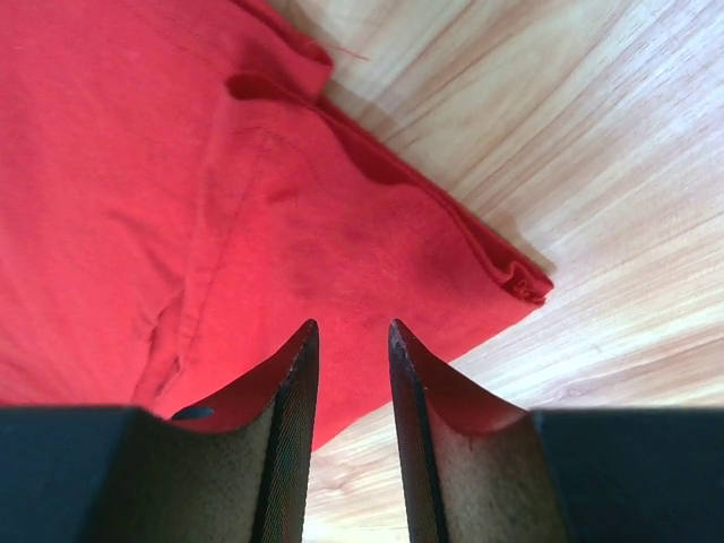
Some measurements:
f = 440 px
Work out how far the spot at pixel x=293, y=377 is from the camera's viewpoint.
93 mm
Work out how far the spot at pixel x=172, y=26 is from the camera's viewpoint.
132 mm
Work out how far the spot at pixel x=602, y=171 is from the camera's viewpoint.
121 mm
Work out how far the spot at pixel x=385, y=523 is from the camera's viewpoint.
325 mm
Work out how far the spot at pixel x=24, y=139 is from the camera's viewpoint.
186 mm
Work out how far the spot at pixel x=572, y=69 is from the camera's viewpoint.
108 mm
